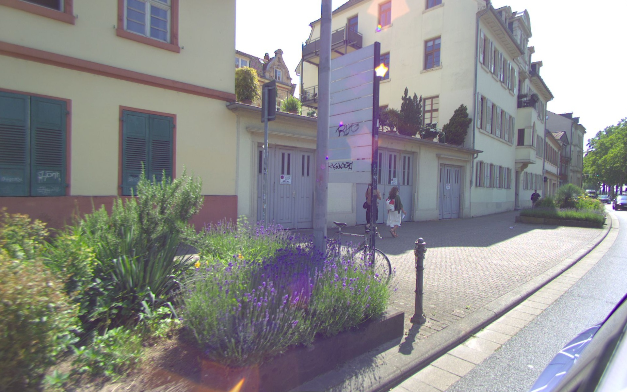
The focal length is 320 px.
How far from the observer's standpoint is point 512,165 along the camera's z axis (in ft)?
80.1

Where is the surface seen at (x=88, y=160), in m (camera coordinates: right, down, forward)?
(-4.98, -0.70, 7.31)

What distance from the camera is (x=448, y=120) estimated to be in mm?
19857

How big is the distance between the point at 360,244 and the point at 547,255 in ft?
14.2

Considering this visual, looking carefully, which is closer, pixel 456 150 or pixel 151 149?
pixel 151 149

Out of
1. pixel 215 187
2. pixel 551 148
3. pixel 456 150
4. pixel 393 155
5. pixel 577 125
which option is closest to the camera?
pixel 215 187

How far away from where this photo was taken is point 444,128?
18095mm

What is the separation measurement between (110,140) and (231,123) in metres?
3.19

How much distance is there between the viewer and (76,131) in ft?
23.5

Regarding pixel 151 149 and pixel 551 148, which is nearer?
pixel 151 149

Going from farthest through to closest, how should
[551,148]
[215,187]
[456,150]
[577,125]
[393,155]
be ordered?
1. [577,125]
2. [551,148]
3. [456,150]
4. [393,155]
5. [215,187]

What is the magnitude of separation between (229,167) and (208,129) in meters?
1.19

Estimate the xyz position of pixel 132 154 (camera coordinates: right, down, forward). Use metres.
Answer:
(-4.29, -0.87, 7.83)

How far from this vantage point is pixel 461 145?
18.3 m

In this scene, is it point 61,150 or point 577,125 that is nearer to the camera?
point 61,150

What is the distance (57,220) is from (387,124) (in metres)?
12.4

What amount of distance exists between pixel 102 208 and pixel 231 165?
562 centimetres

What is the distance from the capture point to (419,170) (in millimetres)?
15059

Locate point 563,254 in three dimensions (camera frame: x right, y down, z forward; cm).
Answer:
(604, 142, 769)

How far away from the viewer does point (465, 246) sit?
860 cm

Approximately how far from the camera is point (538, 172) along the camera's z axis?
3160cm

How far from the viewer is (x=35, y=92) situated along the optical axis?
6.68 metres

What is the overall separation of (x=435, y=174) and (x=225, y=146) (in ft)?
35.1
